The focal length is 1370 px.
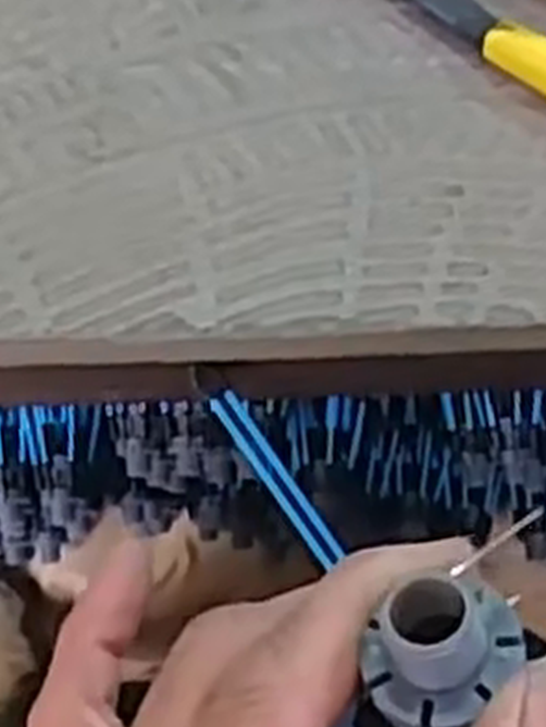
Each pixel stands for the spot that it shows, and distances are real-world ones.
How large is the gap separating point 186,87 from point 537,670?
21.3 centimetres

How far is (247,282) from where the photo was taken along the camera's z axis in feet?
1.111

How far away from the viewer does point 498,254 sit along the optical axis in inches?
13.40

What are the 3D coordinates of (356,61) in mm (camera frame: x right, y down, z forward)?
(22, -81, 366)

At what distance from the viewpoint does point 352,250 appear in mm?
342

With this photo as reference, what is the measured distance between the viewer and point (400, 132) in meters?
0.357

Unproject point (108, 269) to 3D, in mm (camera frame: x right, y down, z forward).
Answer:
(-41, -24, 340)

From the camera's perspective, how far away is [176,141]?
35.6 cm

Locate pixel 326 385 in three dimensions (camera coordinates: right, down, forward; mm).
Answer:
(14, 6, 366)

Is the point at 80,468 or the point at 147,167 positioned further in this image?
the point at 80,468

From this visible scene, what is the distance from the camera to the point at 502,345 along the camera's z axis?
336 mm

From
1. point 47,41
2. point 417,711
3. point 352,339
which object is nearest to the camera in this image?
point 417,711

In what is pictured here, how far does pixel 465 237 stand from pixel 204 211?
66 mm

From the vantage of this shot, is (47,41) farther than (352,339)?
Yes

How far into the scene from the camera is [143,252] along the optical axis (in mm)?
342

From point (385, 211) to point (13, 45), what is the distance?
0.367 ft

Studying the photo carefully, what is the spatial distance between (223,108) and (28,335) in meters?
0.081

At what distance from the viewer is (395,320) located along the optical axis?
1.097 feet

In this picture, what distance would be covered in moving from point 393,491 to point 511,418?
0.109 m

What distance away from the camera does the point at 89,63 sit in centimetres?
36.6

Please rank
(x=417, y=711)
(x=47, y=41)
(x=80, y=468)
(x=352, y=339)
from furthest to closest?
(x=80, y=468) → (x=47, y=41) → (x=352, y=339) → (x=417, y=711)

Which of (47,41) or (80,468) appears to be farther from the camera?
(80,468)

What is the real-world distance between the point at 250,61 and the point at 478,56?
6.1 centimetres
